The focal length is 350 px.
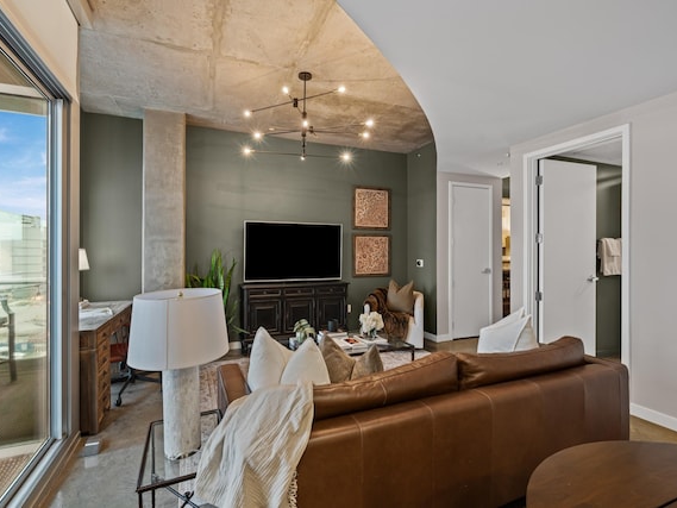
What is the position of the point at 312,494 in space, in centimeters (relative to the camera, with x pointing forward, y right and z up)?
(114, -9, -79)

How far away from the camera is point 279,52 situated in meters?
2.84

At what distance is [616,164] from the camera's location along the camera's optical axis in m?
4.22

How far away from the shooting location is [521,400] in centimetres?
154

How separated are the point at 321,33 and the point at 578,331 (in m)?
3.76

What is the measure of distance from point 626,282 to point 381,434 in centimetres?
271

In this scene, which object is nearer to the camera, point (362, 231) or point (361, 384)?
point (361, 384)

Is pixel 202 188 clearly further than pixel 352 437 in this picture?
Yes

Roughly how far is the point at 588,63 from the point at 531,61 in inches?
13.6

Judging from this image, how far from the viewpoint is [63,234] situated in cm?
216

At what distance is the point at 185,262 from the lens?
4335 mm

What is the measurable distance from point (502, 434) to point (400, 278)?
4.36m

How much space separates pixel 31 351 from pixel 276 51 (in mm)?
2701

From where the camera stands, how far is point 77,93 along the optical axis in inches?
93.4

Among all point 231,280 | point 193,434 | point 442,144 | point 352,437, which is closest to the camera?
point 352,437

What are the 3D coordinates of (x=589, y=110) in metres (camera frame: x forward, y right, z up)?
(2.87, 2.01, 1.16)

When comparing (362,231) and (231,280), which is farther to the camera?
(362,231)

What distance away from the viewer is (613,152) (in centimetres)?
382

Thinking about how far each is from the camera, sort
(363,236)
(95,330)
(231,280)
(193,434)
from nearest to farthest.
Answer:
(193,434)
(95,330)
(231,280)
(363,236)

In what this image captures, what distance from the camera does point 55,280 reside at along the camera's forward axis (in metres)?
2.14

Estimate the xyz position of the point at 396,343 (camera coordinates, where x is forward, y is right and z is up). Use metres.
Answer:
(3.63, 0.60, -0.93)

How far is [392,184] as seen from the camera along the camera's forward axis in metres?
5.78

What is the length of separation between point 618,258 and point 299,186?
4029 mm
